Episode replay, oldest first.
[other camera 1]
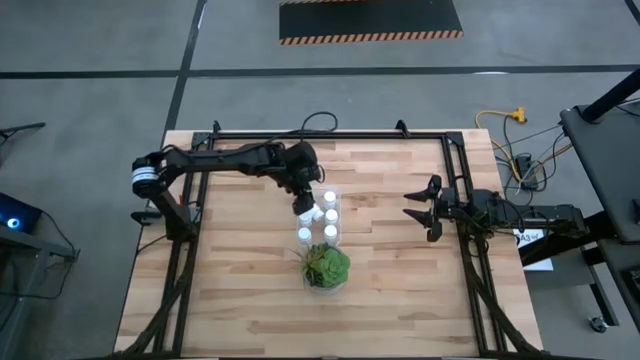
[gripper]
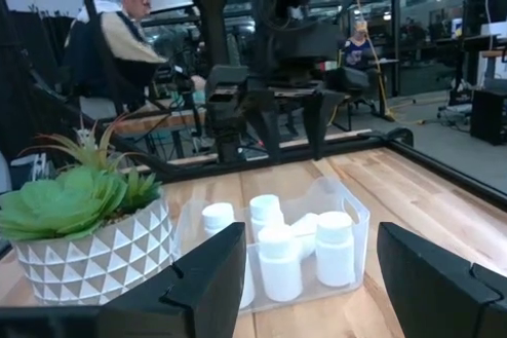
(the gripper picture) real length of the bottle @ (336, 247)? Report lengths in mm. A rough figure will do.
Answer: 75 millimetres
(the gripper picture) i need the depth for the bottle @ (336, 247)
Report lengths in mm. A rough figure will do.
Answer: 316 millimetres
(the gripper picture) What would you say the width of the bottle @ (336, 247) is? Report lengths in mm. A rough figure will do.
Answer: 36 millimetres
